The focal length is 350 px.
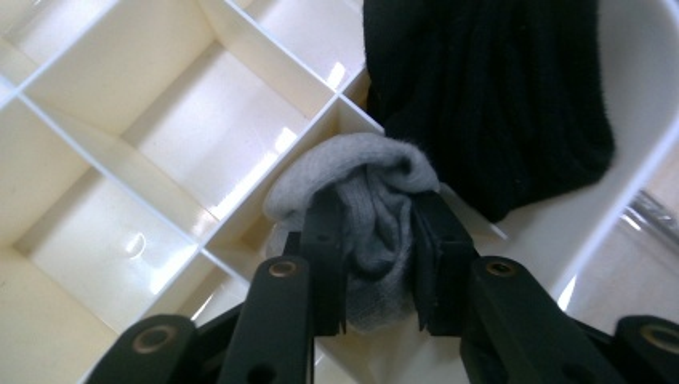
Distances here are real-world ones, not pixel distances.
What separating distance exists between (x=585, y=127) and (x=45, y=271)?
0.603ft

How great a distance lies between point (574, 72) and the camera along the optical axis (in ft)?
0.273

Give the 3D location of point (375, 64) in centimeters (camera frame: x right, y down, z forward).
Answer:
(1.0, -3.5, 9.6)

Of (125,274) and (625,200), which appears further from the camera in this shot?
(125,274)

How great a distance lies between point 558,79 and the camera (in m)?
0.084

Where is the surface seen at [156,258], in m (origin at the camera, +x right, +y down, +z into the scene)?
(-0.072, 0.026, 0.136)

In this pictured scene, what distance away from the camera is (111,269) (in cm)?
13.4

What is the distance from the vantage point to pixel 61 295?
12.9cm

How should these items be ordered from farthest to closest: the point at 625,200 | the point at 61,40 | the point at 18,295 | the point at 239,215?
the point at 61,40 > the point at 18,295 > the point at 239,215 > the point at 625,200

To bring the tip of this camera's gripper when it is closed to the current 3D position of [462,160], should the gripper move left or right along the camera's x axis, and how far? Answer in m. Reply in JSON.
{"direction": "right", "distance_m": 0.020}

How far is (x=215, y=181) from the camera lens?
0.141m

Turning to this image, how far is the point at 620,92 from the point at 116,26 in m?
0.140

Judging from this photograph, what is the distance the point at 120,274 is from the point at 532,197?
5.72 inches

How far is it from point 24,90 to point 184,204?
5.9 centimetres

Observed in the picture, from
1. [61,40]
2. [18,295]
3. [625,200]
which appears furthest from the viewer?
[61,40]

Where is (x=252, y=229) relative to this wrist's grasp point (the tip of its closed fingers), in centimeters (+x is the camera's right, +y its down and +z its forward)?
(-4.3, 0.7, 1.9)

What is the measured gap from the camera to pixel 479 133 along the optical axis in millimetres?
83

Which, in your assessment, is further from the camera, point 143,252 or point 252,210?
point 143,252

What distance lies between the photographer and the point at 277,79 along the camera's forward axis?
131mm

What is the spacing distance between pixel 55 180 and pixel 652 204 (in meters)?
0.247

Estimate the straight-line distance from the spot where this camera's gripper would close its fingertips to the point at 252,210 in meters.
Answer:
0.037

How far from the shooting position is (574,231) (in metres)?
0.078

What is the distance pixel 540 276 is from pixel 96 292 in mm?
151

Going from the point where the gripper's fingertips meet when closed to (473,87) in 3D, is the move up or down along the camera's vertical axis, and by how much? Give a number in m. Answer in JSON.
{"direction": "up", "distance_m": 0.032}

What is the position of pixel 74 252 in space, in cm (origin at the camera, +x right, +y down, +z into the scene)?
(-10.3, 2.3, 13.3)

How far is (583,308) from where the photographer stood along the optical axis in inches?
5.93

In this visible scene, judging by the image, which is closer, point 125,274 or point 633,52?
point 633,52
